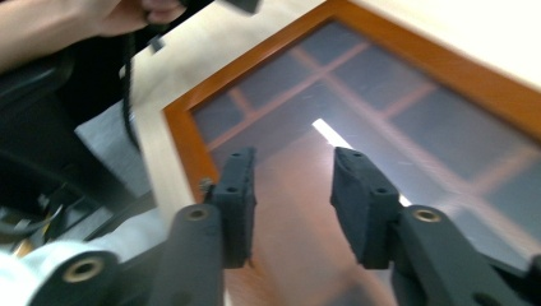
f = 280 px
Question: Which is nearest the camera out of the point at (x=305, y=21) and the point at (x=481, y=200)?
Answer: The point at (x=481, y=200)

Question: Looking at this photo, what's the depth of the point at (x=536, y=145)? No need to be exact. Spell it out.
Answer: Seven inches

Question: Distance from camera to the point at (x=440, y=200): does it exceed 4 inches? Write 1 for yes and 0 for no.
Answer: 1

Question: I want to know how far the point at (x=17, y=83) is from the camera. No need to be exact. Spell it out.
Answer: Twelve inches

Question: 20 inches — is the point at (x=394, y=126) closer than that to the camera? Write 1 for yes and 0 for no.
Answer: 1

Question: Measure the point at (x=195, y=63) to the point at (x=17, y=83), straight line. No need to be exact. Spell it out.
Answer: Eight inches

